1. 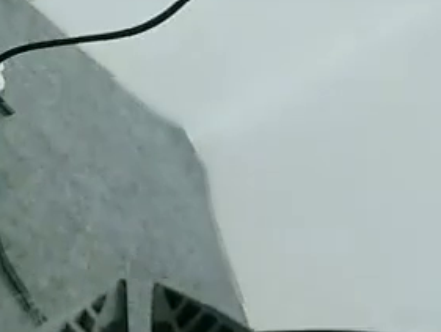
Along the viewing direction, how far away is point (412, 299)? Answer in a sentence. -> I'd estimate 68.6 centimeters.
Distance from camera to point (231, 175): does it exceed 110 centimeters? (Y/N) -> N
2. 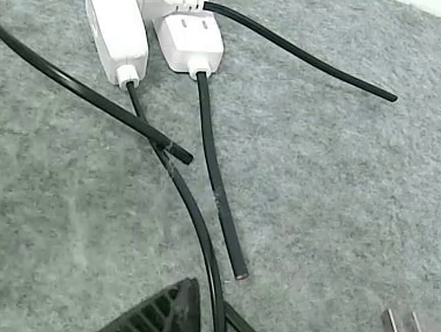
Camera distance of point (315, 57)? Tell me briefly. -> Depth: 30.3 centimeters.
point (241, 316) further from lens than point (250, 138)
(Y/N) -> N
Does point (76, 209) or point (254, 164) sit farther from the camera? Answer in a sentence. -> The farther one is point (254, 164).
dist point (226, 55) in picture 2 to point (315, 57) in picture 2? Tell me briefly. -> ~5.4 centimeters
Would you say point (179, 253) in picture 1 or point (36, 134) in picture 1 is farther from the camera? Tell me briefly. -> Probably point (179, 253) in picture 1.
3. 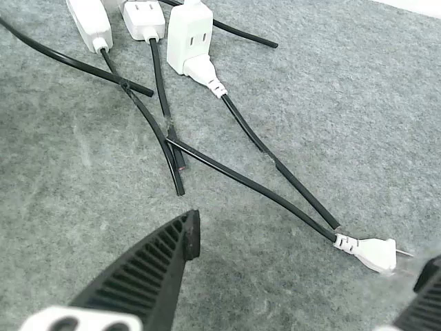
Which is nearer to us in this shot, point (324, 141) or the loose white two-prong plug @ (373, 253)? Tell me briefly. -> Looks like the loose white two-prong plug @ (373, 253).
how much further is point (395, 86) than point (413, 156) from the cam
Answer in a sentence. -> It's 4.7 centimeters deeper.
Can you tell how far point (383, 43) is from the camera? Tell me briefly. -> Approximately 35.3 centimeters.
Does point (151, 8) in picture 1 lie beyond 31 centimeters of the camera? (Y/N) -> Y
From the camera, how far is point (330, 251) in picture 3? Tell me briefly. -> 20.5 centimeters.
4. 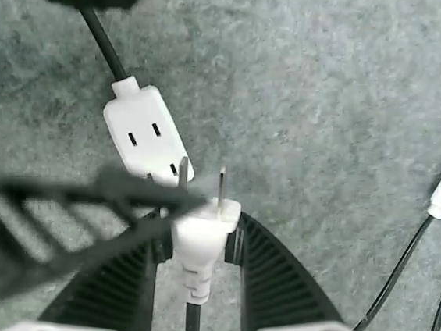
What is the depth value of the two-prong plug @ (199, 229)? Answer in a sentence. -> I'd say 11.8 centimeters.
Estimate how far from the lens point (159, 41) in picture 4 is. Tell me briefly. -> 17.2 centimeters.
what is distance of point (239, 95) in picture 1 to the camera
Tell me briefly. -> 78.7 centimeters or so.
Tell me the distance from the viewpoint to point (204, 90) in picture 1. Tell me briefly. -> Maybe 76.2 centimeters.
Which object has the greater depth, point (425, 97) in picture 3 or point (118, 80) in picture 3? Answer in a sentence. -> That would be point (425, 97) in picture 3.
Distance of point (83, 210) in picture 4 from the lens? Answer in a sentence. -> The depth is 19.2 centimeters.
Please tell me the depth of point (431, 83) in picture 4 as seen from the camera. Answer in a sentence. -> I'd say 20.0 centimeters.
